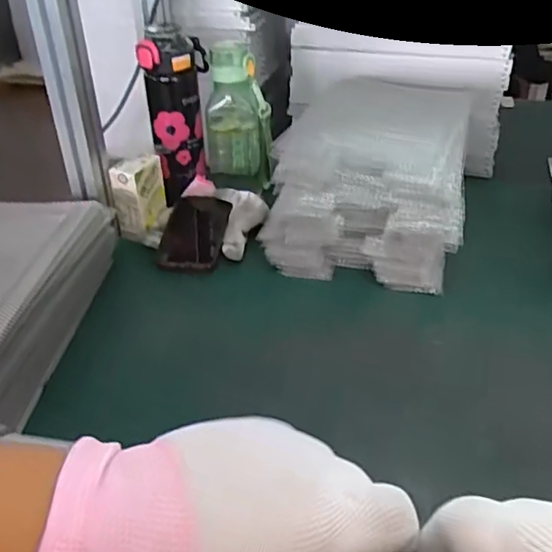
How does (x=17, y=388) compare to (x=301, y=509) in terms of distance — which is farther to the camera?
(x=17, y=388)

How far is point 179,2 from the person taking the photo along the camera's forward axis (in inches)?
35.59

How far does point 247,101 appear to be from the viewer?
0.84 m

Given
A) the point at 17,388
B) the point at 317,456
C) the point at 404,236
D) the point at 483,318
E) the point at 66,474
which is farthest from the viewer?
the point at 483,318

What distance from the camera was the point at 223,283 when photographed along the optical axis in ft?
2.56

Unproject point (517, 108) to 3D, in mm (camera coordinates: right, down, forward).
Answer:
(501, -348, 1215)

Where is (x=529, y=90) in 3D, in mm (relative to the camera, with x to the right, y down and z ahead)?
(1103, -807, 2550)

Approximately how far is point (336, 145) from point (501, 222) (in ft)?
1.05

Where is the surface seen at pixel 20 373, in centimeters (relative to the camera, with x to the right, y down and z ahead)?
(-24.9, 9.5, 57.1)

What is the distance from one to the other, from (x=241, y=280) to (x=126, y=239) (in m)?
0.17

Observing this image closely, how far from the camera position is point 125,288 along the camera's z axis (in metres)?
0.73

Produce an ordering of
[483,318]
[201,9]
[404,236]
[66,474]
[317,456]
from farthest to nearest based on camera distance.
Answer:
[201,9] → [483,318] → [404,236] → [317,456] → [66,474]

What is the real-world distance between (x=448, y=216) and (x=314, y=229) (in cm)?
15.3

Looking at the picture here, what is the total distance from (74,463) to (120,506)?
0.077 feet

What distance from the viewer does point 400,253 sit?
68.8cm

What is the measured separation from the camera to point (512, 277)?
0.80 m

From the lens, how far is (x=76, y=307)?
683 millimetres

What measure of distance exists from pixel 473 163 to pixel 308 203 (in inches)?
15.47

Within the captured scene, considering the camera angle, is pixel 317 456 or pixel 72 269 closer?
pixel 317 456

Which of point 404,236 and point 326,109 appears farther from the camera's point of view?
point 326,109

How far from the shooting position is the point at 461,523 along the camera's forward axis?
210 millimetres

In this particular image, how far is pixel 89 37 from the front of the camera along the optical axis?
907 mm

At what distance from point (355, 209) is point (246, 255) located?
0.18 m
